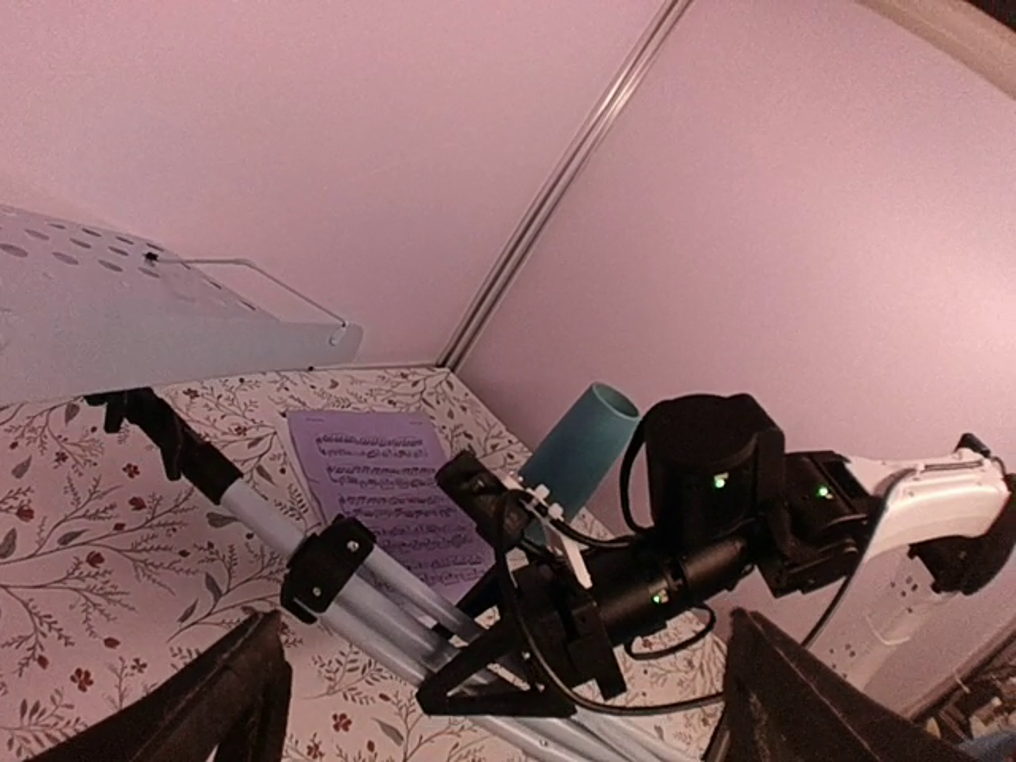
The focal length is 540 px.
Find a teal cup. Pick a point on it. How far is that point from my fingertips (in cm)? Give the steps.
Where the fingertips would meet: at (505, 648), depth ≈ 9.4 cm
Teal cup: at (580, 451), depth ≈ 61.3 cm
Forward = object depth - fingertip depth = 61.3 - 9.4 = 51.9 cm
Right of the fingertips ≈ 8.8 cm
Down from the fingertips ≈ 3.7 cm
Distance = sqrt(forward^2 + right^2 + down^2) = sqrt(51.9^2 + 8.8^2 + 3.7^2) = 52.8 cm
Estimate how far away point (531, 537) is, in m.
0.30
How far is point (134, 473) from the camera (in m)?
0.42
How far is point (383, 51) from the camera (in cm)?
50.3
